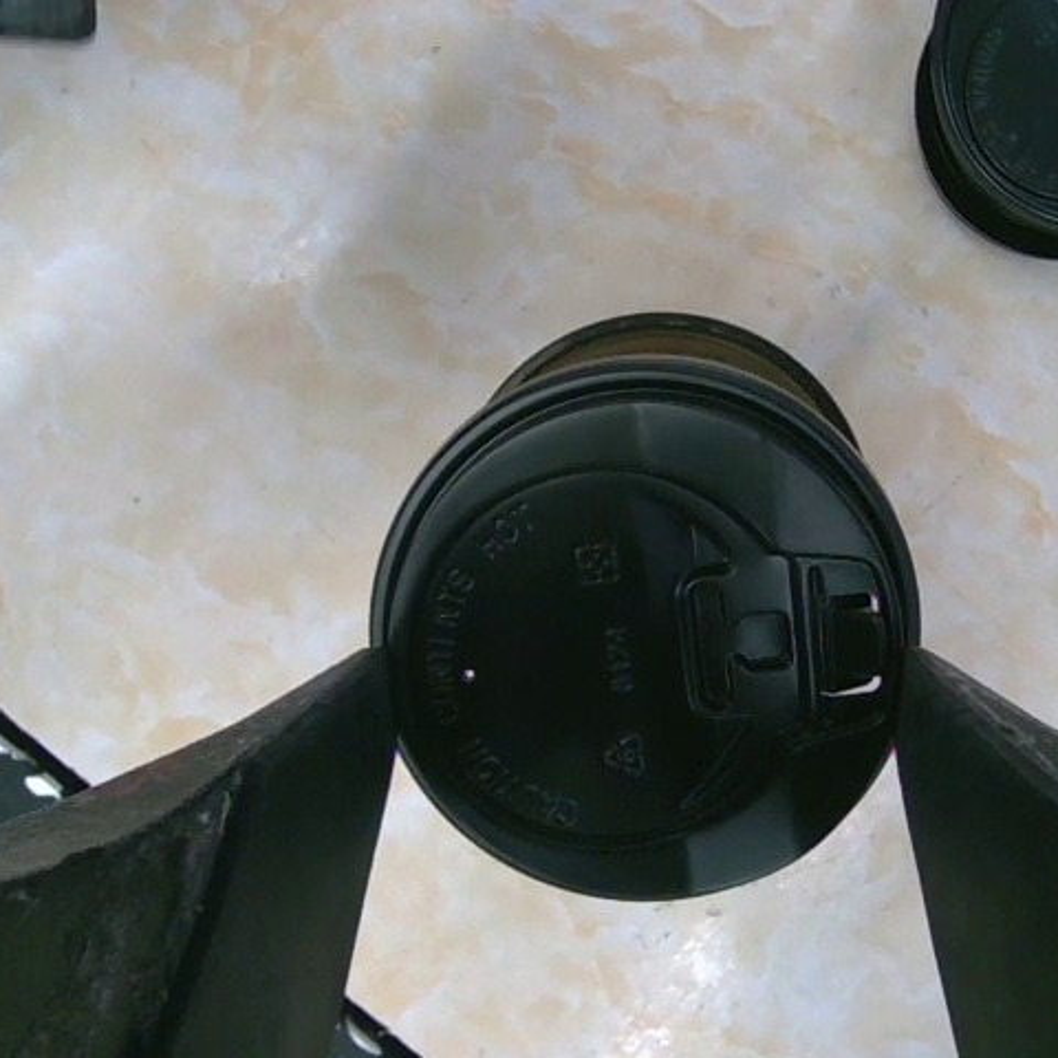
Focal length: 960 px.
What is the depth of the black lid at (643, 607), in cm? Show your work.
Actual size ≈ 8.3 cm
Edge pixels: (582, 367), (715, 888)
Apparent size = √((715 - 582)² + (888 - 367)²) = 538 px
Depth = focal length · actual size / apparent size = 960 · 8.3 / 538 = 14.8 cm
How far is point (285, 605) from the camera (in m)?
0.293
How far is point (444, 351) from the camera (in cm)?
29.2
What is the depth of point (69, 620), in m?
0.293
